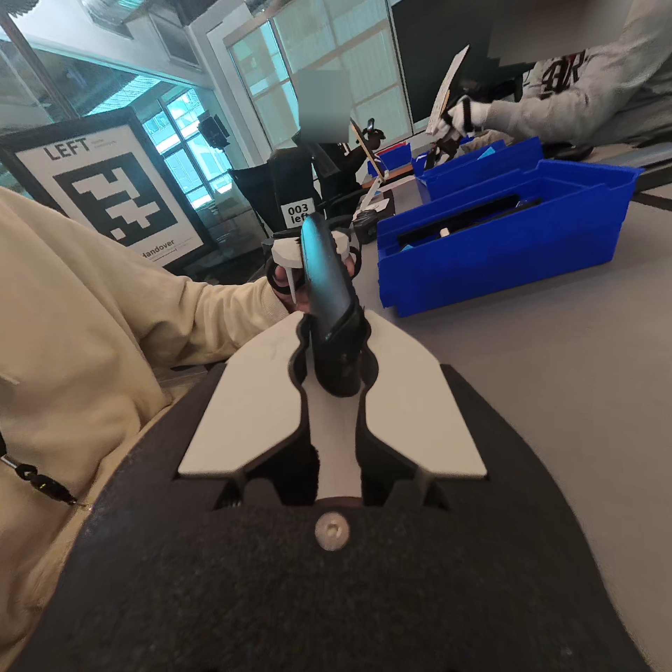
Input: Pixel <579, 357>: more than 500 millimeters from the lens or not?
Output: no
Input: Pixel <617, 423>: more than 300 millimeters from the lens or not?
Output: no
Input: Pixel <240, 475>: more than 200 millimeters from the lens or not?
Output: no
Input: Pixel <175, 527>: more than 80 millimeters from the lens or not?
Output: no
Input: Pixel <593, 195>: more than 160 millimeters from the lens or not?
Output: yes
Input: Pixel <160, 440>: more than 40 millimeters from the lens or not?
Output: yes
